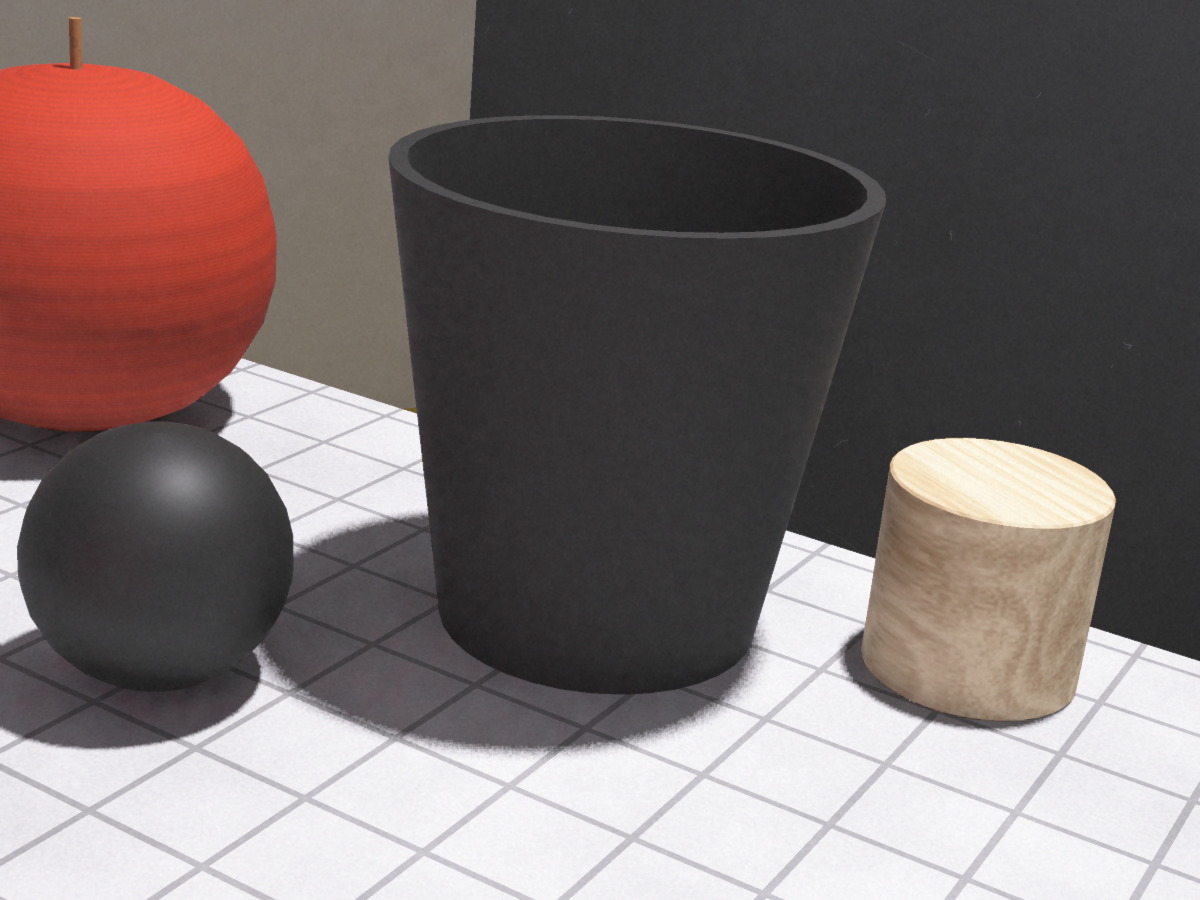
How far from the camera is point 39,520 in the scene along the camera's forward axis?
272mm

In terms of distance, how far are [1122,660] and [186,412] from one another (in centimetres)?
20.7

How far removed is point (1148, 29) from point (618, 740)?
1.267 feet

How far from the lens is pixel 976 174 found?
0.624 metres

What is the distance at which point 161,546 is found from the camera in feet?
0.872

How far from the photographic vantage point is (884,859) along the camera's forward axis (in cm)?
26.2

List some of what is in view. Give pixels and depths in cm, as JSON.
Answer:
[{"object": "cylinder", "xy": [985, 578], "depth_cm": 29.3}, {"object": "cup", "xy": [618, 380], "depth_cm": 27.0}]

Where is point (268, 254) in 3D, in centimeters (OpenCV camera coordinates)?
(-7.0, -4.1, 37.8)

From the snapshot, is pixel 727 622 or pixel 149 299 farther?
pixel 149 299

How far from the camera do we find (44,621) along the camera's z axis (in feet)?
0.897

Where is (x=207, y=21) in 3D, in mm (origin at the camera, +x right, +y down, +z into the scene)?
(-560, -612, 2566)

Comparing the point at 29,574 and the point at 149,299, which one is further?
the point at 149,299

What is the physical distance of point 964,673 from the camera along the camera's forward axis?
0.300 m

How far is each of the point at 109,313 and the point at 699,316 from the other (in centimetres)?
13.7

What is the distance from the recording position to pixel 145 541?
10.45 inches

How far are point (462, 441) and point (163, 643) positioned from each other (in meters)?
0.056

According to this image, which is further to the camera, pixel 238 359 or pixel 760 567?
pixel 238 359

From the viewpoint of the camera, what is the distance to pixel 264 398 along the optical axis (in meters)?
0.413
